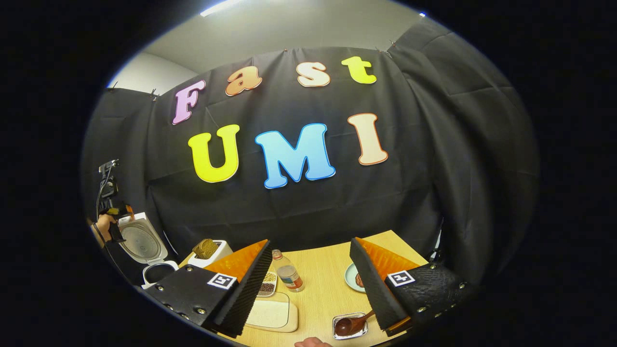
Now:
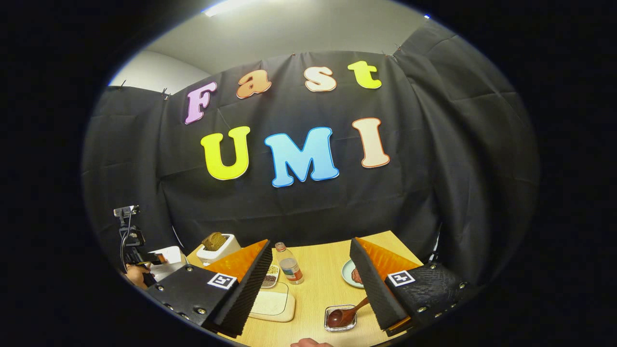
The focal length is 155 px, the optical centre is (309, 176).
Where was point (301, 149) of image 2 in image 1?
[294, 147]
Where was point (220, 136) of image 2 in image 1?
[208, 135]
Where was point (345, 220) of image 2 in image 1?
[344, 222]
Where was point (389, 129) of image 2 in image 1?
[386, 124]
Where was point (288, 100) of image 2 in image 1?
[280, 97]
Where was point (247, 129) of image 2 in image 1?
[236, 127]
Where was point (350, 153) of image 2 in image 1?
[346, 150]
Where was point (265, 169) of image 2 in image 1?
[257, 170]
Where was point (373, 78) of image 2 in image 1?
[368, 73]
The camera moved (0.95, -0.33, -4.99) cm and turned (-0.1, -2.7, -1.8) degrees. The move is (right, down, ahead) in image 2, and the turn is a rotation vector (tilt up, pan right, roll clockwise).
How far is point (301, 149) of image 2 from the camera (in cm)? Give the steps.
Match in image 1: (294, 147)
Lens distortion: small
Without the rotation = (294, 147) rotated by (0.1, 2.7, 1.8) degrees = (302, 146)
Disparity in y = 146 - 149 = -3 px, too small to triangulate
Estimated depth ~ 77.1 cm
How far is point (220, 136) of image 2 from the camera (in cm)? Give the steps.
Match in image 1: (208, 135)
Lens distortion: too large to triangulate
Estimated depth ~ 73.8 cm
